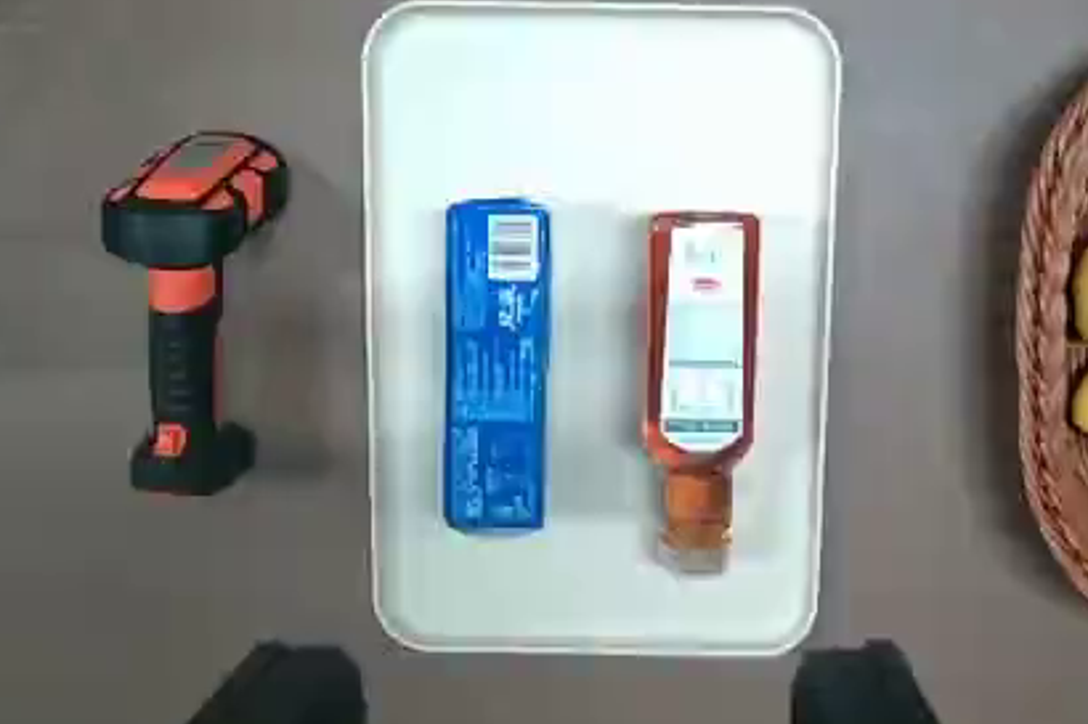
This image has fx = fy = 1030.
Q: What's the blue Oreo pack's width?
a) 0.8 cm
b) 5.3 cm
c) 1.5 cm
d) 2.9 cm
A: b) 5.3 cm
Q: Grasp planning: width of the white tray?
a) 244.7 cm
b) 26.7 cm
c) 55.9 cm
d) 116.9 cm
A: b) 26.7 cm
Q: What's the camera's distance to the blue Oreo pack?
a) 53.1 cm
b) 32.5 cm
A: a) 53.1 cm
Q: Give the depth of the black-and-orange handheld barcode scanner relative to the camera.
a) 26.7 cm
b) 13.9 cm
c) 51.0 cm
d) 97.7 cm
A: c) 51.0 cm
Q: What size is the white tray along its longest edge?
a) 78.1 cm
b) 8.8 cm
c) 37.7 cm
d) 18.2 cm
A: c) 37.7 cm
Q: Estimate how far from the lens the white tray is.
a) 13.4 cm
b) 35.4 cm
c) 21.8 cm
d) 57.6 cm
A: d) 57.6 cm
